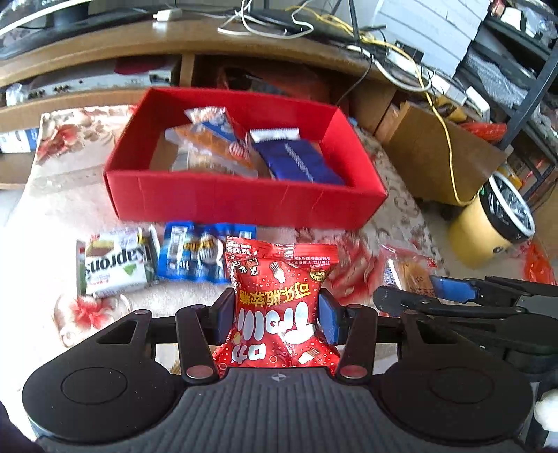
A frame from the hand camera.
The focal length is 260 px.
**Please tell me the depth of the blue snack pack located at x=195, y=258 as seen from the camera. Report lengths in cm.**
Approx. 22.2 centimeters.

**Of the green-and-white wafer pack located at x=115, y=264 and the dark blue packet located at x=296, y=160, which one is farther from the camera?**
The dark blue packet.

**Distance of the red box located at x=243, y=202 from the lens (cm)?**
Approx. 24.2 centimeters.

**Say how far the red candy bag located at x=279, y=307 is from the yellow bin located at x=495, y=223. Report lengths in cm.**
Approx. 78.8 centimeters.

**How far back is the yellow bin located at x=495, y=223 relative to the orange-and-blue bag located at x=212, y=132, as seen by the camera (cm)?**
Approx. 36.6 centimeters.

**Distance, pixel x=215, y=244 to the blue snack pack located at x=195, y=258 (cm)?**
Approx. 2.4 centimeters.

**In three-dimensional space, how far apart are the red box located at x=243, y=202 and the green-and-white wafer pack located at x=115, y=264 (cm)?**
Approx. 13.2 centimeters.

